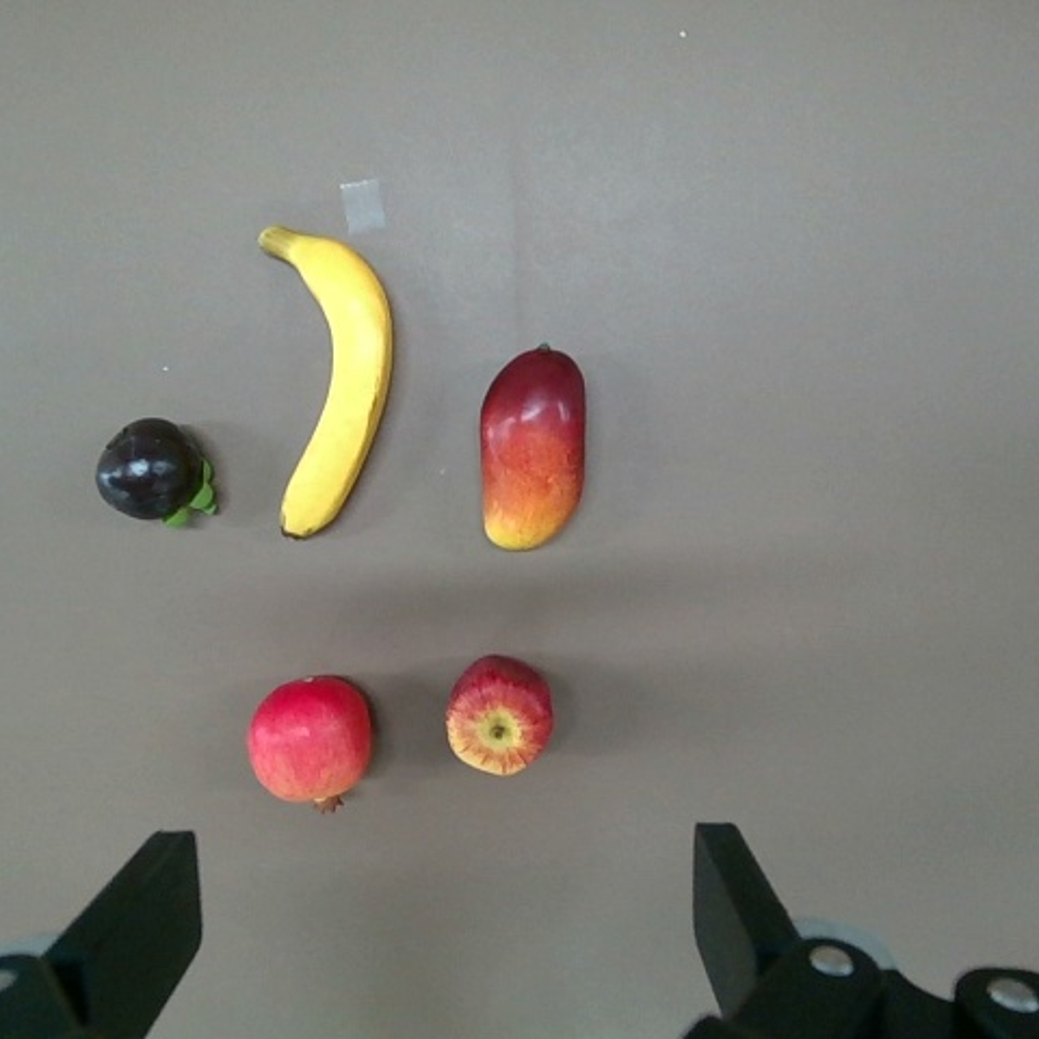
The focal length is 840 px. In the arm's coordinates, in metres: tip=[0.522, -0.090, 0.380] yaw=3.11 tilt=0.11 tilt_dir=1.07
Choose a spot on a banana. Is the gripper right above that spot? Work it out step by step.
Banana: pixel (336, 275)
Spot straight below the gripper: (514, 529)
Error right in the picture: about -0.104 m
Error up in the picture: about 0.152 m
Picture right, in the arm's axes = (cos(yaw), sin(yaw)) = (cos(3.11), sin(3.11)) = (-1.000, 0.032)
Picture up, in the arm's axes = (-sin(yaw), cos(yaw)) = (-0.032, -1.000)
Move = error right * picture right + error up * picture up = -0.104 * (-1.000, 0.032) + 0.152 * (-0.032, -1.000) = (0.099, -0.155) m
Goal = tip + move = (0.522, -0.090) + (0.099, -0.155) = (0.621, -0.245) m
Length of the move = sqrt(0.099^2 + (-0.155)^2) = 0.184 m
Lined up (within 0.02 m)? 0.184 >= 0.02, so no
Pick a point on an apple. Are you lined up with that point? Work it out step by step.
Apple: pixel (501, 719)
Spot straight below the gripper: (514, 529)
Error right in the picture: about -0.010 m
Error up in the picture: about -0.114 m
Picture right, in the arm's axes = (cos(yaw), sin(yaw)) = (cos(3.11), sin(3.11)) = (-1.000, 0.032)
Picture up, in the arm's axes = (-sin(yaw), cos(yaw)) = (-0.032, -1.000)
Move = error right * picture right + error up * picture up = -0.010 * (-1.000, 0.032) + (-0.114) * (-0.032, -1.000) = (0.014, 0.114) m
Goal = tip + move = (0.522, -0.090) + (0.014, 0.114) = (0.536, 0.024) m
Length of the move = sqrt(0.014^2 + 0.114^2) = 0.115 m
Lined up (within 0.02 m)? 0.115 >= 0.02, so no
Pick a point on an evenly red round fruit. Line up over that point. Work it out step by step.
Evenly red round fruit: pixel (312, 726)
Spot straight below the gripper: (514, 529)
Error right in the picture: about -0.126 m
Error up in the picture: about -0.118 m
Picture right, in the arm's axes = (cos(yaw), sin(yaw)) = (cos(3.11), sin(3.11)) = (-1.000, 0.032)
Picture up, in the arm's axes = (-sin(yaw), cos(yaw)) = (-0.032, -1.000)
Move = error right * picture right + error up * picture up = -0.126 * (-1.000, 0.032) + (-0.118) * (-0.032, -1.000) = (0.130, 0.114) m
Goal = tip + move = (0.522, -0.090) + (0.130, 0.114) = (0.652, 0.024) m
Length of the move = sqrt(0.130^2 + 0.114^2) = 0.173 m
Lined up before moving (within 0.02 m)? 0.173 >= 0.02, so no
